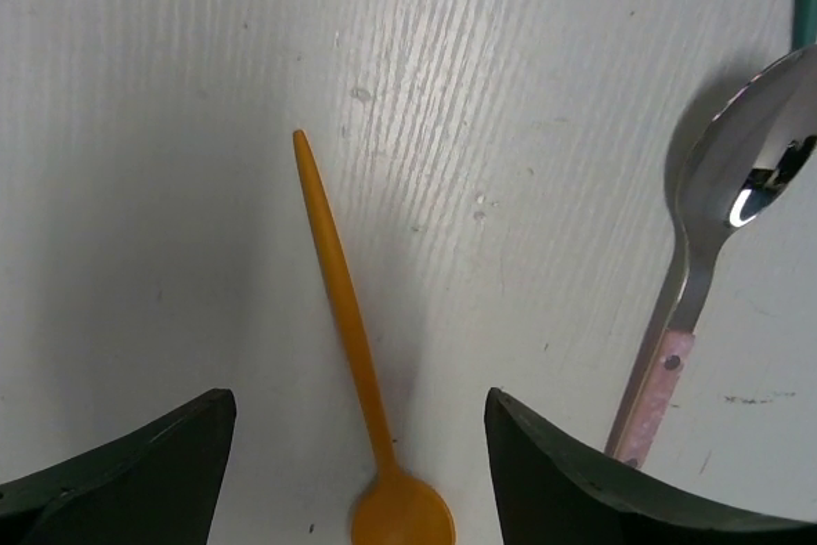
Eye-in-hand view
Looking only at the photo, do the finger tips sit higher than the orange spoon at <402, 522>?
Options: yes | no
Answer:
yes
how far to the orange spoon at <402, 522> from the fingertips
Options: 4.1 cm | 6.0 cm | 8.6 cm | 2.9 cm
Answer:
8.6 cm
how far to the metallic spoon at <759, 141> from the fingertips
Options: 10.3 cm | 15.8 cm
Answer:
15.8 cm
